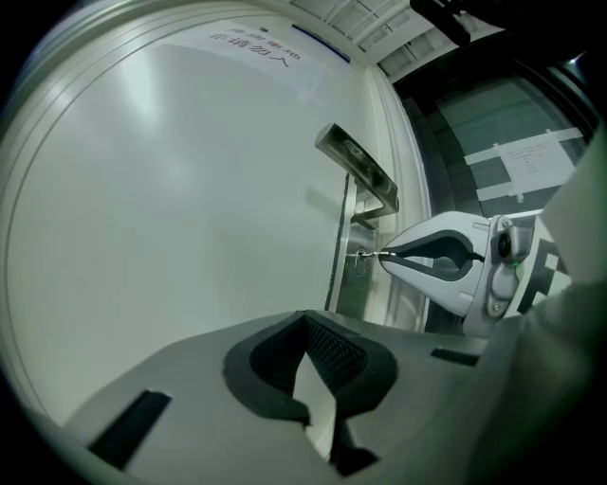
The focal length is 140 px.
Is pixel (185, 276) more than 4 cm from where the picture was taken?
Yes
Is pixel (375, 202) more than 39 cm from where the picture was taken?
No
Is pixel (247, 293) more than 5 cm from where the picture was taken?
Yes
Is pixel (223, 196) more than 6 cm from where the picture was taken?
Yes
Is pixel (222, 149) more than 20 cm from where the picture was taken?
No
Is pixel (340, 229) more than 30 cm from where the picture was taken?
No
